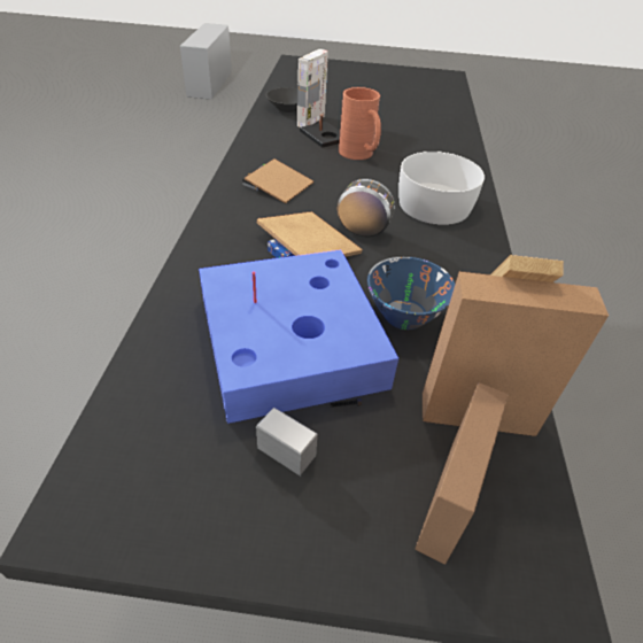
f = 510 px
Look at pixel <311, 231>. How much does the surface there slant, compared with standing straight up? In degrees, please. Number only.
77

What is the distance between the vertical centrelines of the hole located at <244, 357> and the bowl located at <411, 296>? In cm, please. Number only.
24

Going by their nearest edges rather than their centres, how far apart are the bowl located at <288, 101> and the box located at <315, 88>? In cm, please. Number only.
2

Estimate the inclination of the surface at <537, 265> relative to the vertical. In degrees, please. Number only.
55

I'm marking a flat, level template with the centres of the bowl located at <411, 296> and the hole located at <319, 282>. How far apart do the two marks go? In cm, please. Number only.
12

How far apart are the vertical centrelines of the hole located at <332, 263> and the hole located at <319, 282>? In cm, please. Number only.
4

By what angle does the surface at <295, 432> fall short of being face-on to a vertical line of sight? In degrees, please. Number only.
0

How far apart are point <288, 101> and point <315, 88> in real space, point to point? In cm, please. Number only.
14

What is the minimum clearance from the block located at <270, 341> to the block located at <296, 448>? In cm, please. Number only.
2

